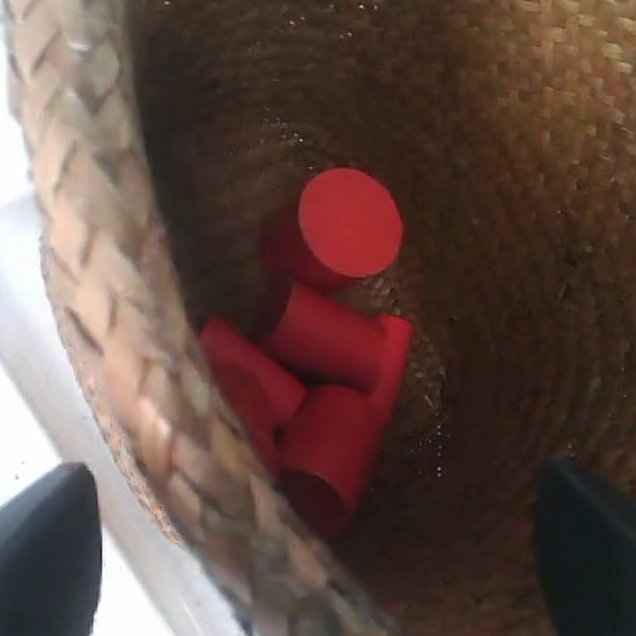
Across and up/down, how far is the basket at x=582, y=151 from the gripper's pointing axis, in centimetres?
The gripper should go 11 cm to the right and 3 cm up.

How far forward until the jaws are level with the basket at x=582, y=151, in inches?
Something like 8 in.

